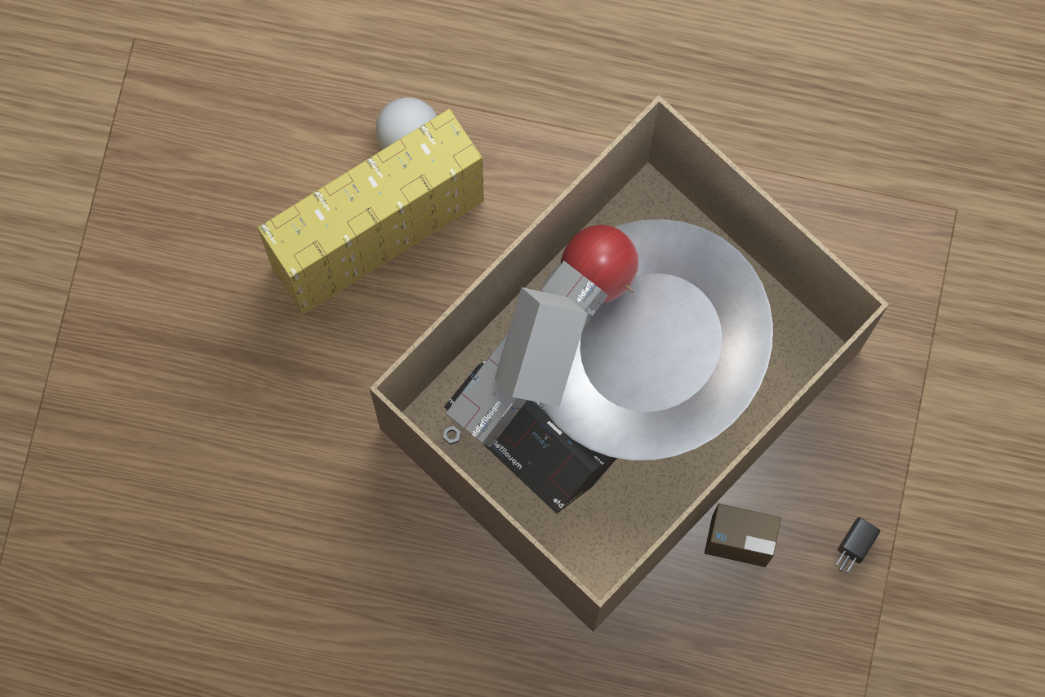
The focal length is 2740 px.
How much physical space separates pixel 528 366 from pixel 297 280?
10.36 inches

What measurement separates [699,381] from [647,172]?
0.28 m

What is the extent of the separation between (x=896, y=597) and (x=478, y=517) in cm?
103.5

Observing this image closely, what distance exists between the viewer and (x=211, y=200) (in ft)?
9.36

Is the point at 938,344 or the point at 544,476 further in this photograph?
the point at 938,344

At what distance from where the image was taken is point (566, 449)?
2.68 m

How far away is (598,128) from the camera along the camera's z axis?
3.75 meters

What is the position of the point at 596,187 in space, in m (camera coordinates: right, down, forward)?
(0.073, -0.160, 2.726)

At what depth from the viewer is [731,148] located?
12.269ft

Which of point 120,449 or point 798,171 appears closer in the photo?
point 120,449

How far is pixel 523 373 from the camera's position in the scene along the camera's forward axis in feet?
8.48

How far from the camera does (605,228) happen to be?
269.0 centimetres

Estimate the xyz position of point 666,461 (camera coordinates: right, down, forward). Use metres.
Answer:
(0.147, 0.115, 2.796)

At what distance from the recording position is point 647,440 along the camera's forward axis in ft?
8.79

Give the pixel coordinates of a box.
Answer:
[375, 211]

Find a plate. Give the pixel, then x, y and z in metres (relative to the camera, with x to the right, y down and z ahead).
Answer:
(669, 348), at (0.145, 0.000, 2.711)

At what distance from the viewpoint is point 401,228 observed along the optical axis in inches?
108.30

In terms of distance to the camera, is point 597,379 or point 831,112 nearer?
point 597,379

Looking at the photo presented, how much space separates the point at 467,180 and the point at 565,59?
1060 mm
